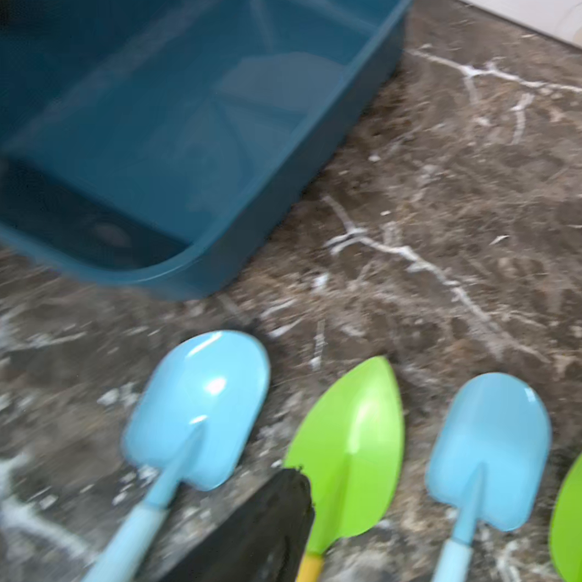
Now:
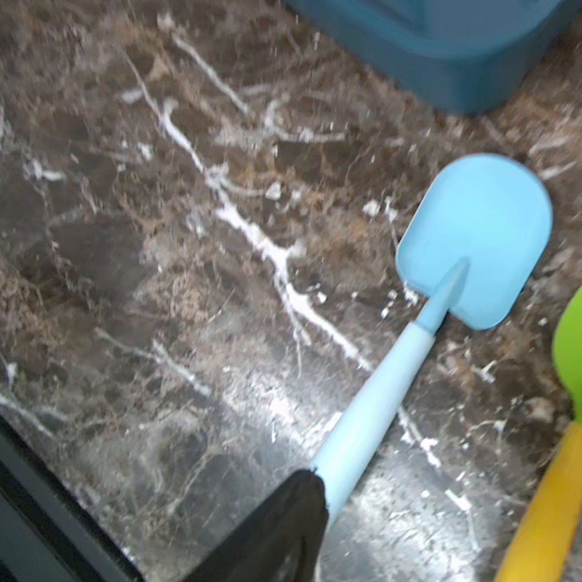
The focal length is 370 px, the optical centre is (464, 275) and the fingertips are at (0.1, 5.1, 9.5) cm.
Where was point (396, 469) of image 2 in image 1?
out of view
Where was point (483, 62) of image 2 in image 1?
[185, 270]
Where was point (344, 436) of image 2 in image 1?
out of view
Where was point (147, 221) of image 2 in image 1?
out of view
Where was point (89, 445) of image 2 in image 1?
out of view
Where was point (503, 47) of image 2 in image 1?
[197, 256]
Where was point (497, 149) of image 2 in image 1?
[234, 320]
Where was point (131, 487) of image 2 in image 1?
out of view
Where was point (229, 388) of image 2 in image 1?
out of view
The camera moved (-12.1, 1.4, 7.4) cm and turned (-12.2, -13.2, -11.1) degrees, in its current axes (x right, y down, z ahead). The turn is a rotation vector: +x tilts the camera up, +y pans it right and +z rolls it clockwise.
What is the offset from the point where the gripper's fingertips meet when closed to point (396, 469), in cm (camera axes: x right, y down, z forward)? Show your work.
Same point in image 1: out of view, so can't triangulate
Depth by eye ~ 19.7 cm
Right of the camera ~ -3.6 cm
Down from the camera ~ 9.7 cm
Offset = (right, down, depth) - fingertips = (-3.6, 9.7, 19.7) - (0.1, 5.1, 9.5) = (-3.7, 4.6, 10.2) cm
Between the fingers? no
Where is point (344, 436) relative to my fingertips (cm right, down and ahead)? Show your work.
Same point in image 1: out of view, so can't triangulate
Depth by eye ~ 18.3 cm
Right of the camera ~ -5.9 cm
Down from the camera ~ 7.4 cm
Offset = (right, down, depth) - fingertips = (-5.9, 7.4, 18.3) - (0.1, 5.1, 9.5) = (-6.0, 2.3, 8.8) cm
Between the fingers? no
